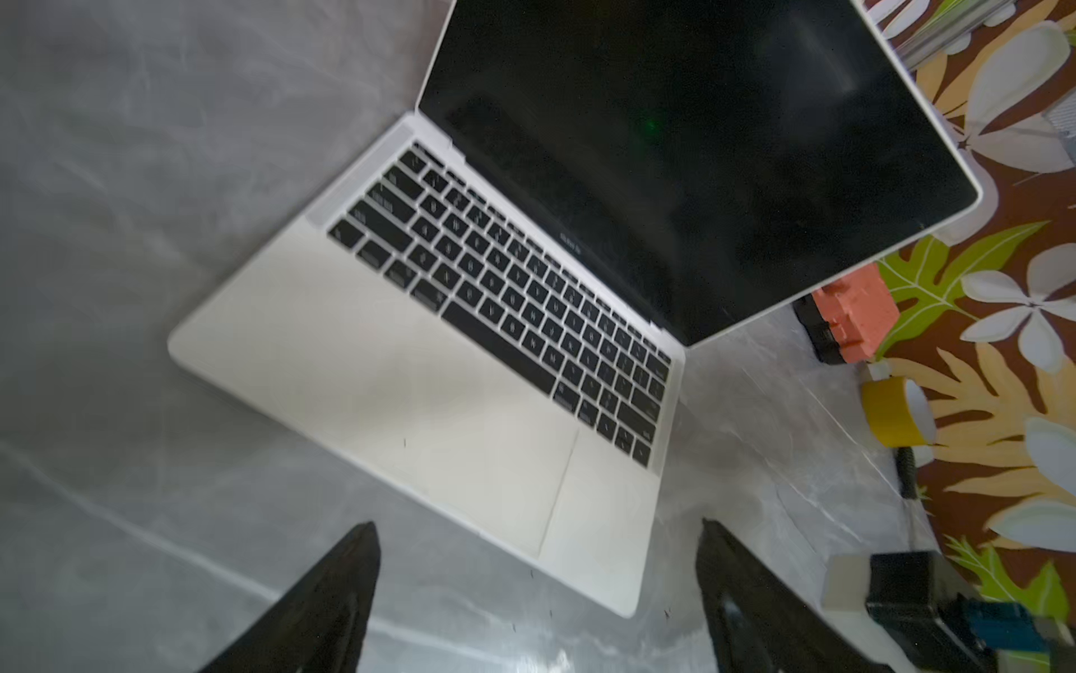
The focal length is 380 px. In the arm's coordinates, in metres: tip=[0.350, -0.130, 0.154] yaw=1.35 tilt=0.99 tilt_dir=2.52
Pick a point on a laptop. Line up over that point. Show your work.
Laptop: at (640, 166)
Where the gripper would land: (404, 524)
Gap right in the image ≈ 0.106 m
Gap up in the image ≈ 0.206 m
Image right, in the arm's axes = (cos(yaw), sin(yaw)) = (cos(1.35), sin(1.35)) = (0.219, 0.976)
Image up, in the arm's axes = (-sin(yaw), cos(yaw)) = (-0.976, 0.219)
Move = gap right × image right + gap up × image up = 0.106 × (0.219, 0.976) + 0.206 × (-0.976, 0.219) = (-0.178, 0.149) m
New position = tip + move = (0.350, -0.130) + (-0.178, 0.149) = (0.172, 0.019) m
Distance to move = √((-0.178)² + 0.149²) = 0.232 m
Lined up before the move (within 0.02 m)? 0.232 ≥ 0.02, so no
